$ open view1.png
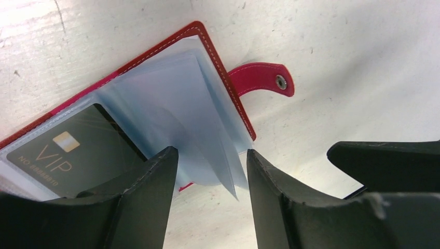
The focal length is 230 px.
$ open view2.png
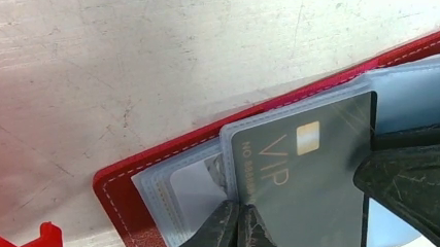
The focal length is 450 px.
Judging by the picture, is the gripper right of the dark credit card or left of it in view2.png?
Left.
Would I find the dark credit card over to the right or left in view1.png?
Left.
